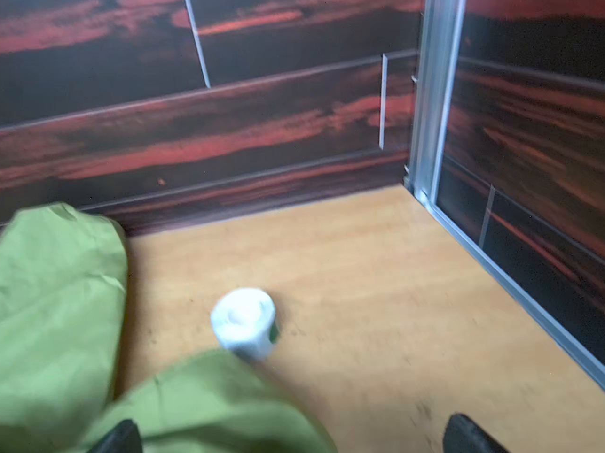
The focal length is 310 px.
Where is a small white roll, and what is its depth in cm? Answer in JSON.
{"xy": [244, 319], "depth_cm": 25.7}
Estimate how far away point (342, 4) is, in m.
0.362
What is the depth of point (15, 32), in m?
0.327
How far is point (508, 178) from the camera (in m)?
0.327
